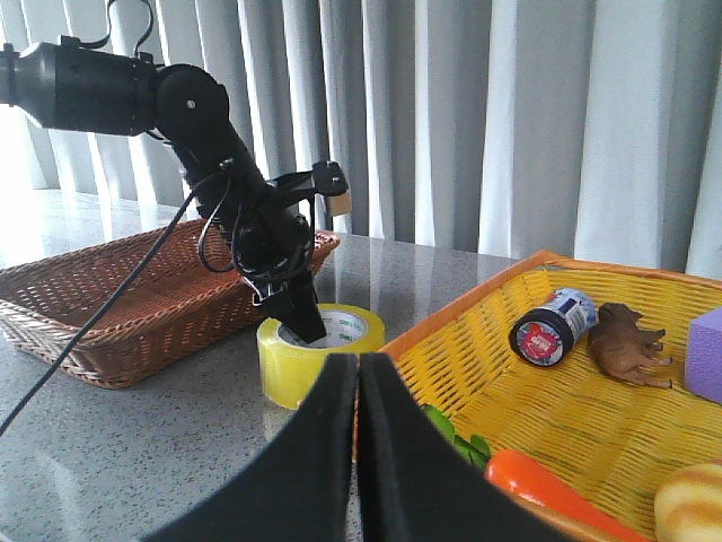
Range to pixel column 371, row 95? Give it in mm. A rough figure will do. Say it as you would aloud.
eight hundred seventy-four millimetres

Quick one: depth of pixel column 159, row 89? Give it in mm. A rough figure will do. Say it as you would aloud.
three hundred ninety-three millimetres

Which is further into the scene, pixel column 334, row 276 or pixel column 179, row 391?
pixel column 334, row 276

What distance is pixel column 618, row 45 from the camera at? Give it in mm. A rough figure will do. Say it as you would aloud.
six hundred seventy-one millimetres

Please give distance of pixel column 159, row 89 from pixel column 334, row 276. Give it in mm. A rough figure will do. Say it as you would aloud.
four hundred millimetres

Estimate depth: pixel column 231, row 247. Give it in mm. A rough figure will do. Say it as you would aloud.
four hundred fifty-one millimetres

